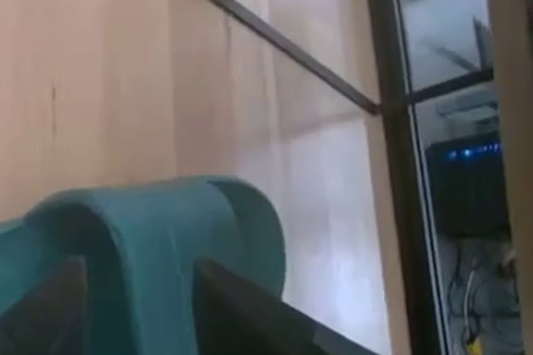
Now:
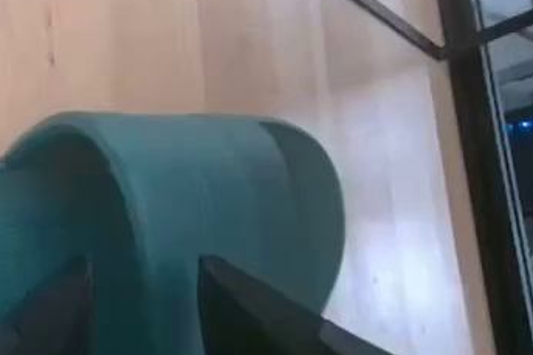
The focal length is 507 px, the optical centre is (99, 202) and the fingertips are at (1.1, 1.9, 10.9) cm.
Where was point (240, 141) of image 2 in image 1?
[200, 199]
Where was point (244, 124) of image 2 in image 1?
[202, 186]
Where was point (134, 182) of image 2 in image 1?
[123, 237]
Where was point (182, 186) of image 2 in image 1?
[157, 238]
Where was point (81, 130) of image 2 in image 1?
[81, 201]
